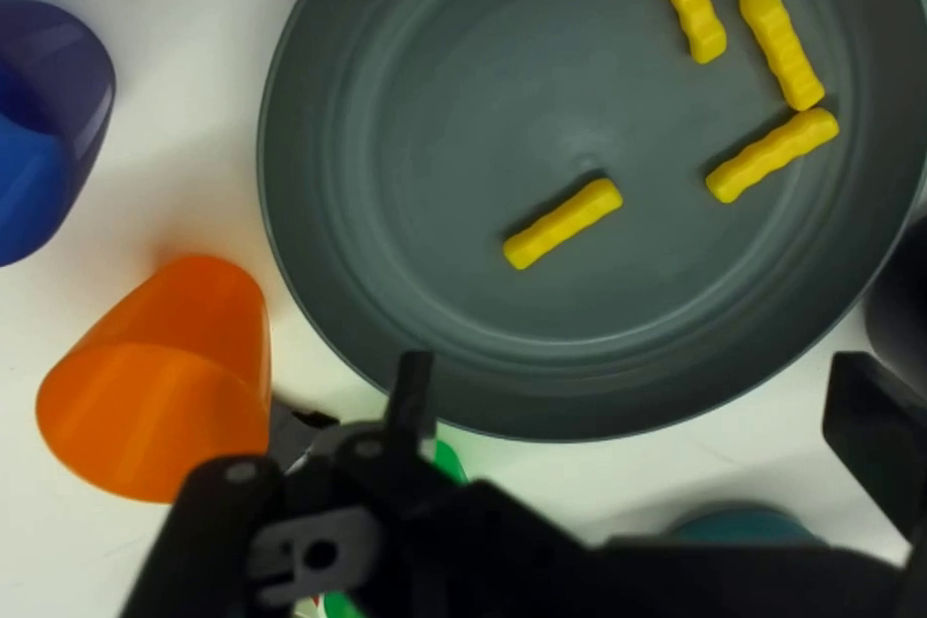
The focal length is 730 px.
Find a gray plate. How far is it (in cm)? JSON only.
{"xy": [487, 78], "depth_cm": 28.2}
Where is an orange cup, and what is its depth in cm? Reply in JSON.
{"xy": [152, 418], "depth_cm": 26.6}
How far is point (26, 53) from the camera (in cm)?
20.3
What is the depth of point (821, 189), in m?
0.312
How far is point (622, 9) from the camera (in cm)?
27.2
